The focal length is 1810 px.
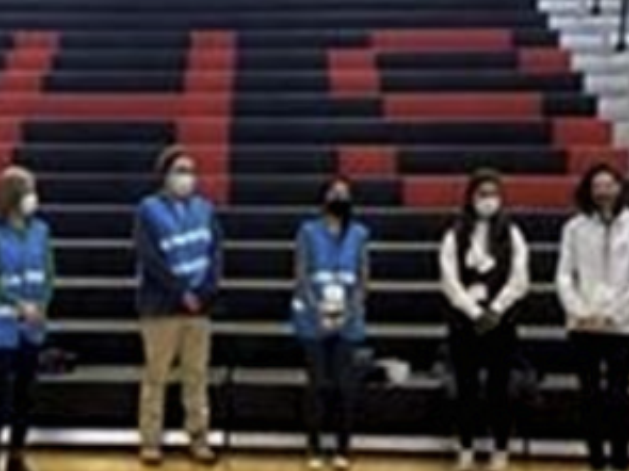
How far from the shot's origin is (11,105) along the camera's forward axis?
12.8 metres

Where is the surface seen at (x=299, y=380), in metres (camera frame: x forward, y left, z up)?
(9.12, 0.08, -0.73)

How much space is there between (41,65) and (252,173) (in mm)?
2836

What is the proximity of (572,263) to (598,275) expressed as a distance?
0.12 meters

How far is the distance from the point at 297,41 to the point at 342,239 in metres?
5.93

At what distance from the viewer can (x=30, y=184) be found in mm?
8082

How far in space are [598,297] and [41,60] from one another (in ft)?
23.3

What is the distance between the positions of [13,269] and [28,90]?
5.56m

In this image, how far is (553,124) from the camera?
12256mm

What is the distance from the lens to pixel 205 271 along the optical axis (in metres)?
8.50

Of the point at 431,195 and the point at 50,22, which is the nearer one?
the point at 431,195

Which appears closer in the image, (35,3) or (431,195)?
(431,195)

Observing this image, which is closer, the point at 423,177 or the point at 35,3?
the point at 423,177

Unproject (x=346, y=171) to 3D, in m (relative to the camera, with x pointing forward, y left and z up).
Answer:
(11.64, -0.20, 0.41)

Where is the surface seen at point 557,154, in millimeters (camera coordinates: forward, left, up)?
(11801, -1557, 519)

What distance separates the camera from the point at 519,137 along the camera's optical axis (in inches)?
480

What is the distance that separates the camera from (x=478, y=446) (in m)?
8.80

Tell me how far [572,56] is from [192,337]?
6.17m

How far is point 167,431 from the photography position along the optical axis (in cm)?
894

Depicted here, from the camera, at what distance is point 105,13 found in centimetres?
1503

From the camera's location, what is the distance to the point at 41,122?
12.3m
